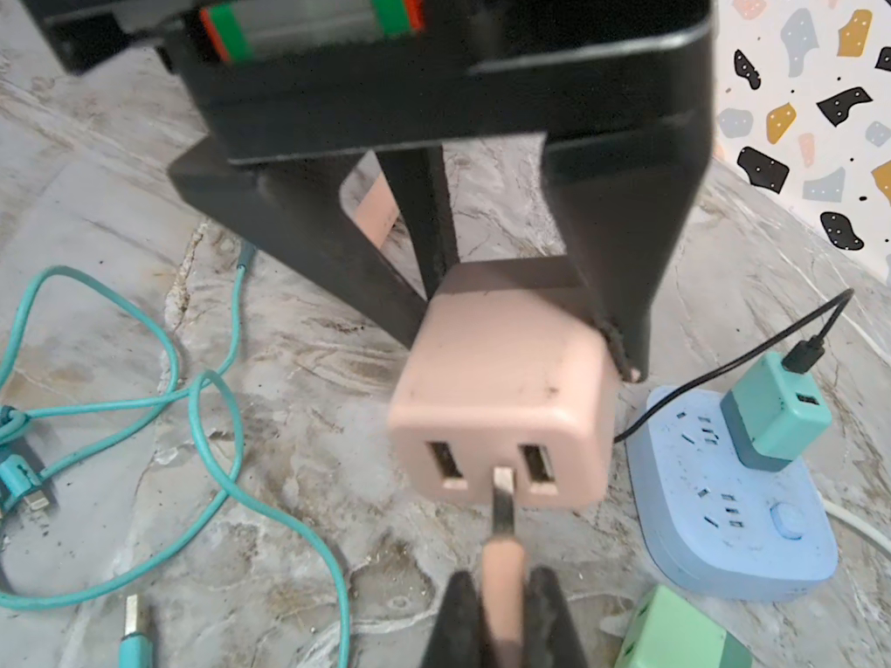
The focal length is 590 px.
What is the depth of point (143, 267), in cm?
30.9
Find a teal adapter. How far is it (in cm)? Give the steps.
Position in the image: (776, 414)
Edges: (735, 450), (810, 375)
Size in pixels = √((810 - 735)² + (450 - 375)²) = 106 px
True size ≈ 5.2 cm
Distance from the camera = focal length · true size / size in pixels = 590 · 5.2 / 106 = 28.9 cm
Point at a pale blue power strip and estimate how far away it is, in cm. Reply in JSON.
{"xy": [735, 526], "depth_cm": 28.2}
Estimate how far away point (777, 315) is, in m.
0.470
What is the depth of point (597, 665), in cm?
24.8
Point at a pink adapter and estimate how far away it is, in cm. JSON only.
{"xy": [508, 385], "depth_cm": 10.6}
